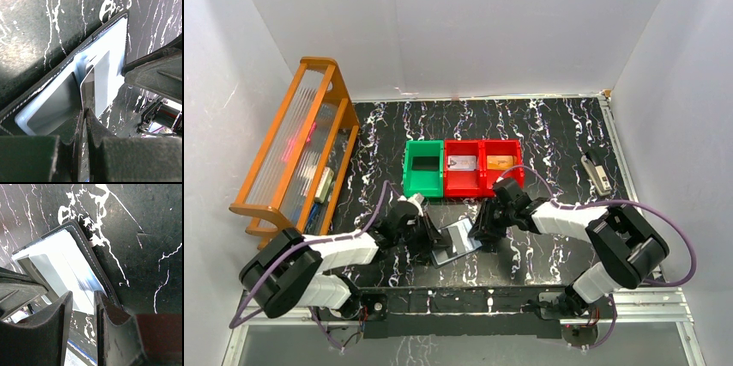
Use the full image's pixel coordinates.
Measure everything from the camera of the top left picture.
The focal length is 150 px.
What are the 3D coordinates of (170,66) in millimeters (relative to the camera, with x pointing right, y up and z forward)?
(83, 26, 158)

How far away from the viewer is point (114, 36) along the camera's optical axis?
14.8 cm

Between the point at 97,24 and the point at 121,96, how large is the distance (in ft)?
0.44

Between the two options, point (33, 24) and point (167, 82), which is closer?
point (33, 24)

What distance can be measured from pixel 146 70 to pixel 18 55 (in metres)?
0.13

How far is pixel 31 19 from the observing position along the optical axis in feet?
0.31

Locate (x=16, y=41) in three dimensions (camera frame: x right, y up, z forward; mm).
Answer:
(-47, 31, 92)

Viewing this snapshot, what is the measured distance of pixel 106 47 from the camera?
14.4 centimetres

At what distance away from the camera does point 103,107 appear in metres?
0.19

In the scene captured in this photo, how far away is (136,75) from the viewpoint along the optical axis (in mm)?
167

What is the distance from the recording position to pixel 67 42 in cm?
12.3

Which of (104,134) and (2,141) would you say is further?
(104,134)

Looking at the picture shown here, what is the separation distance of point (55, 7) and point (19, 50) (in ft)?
0.13

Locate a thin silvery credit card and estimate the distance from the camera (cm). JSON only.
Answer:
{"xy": [88, 89], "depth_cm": 14.0}

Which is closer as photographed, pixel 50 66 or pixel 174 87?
pixel 50 66

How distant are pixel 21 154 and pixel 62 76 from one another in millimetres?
91

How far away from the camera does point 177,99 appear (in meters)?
0.16

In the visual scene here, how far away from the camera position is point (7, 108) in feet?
0.32
